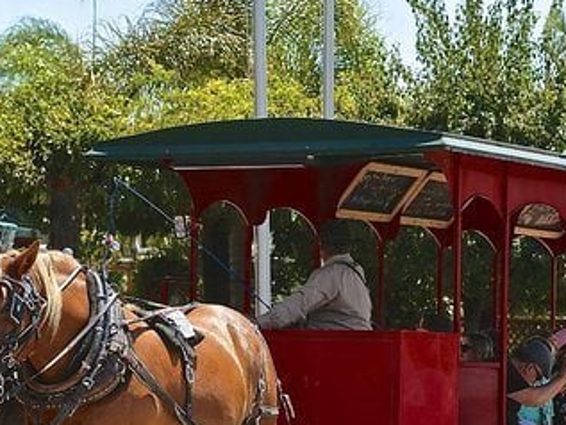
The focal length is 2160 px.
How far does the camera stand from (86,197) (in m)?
23.4

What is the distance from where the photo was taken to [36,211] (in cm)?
2393

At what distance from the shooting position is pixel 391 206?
44.8ft

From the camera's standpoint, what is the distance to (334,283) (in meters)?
12.0

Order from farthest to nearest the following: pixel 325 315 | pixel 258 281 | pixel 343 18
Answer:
pixel 343 18 → pixel 258 281 → pixel 325 315

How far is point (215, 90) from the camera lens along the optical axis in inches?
1116

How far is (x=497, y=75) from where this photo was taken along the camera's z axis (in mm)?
26221

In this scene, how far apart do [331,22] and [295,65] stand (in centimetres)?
1041

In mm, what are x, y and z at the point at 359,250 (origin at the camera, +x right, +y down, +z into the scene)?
(857, 428, 24086)

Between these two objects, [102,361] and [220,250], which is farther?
[220,250]

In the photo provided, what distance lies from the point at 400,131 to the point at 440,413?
1672mm

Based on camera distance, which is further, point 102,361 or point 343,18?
point 343,18

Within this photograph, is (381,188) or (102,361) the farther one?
(381,188)

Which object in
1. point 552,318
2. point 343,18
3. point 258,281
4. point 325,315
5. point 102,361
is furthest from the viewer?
point 343,18

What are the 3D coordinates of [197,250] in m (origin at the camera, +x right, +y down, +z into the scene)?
(-0.52, 0.23, 13.10)

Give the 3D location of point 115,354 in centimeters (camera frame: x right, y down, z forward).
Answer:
(-78, 66, 1001)

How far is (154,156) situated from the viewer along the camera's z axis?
39.6ft

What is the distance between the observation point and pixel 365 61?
109ft

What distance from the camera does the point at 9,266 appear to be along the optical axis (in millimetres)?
9720

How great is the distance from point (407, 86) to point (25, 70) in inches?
552

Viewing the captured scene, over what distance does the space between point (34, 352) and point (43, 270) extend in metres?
0.38

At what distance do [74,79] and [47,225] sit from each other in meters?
6.03

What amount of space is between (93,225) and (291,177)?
11.6 metres
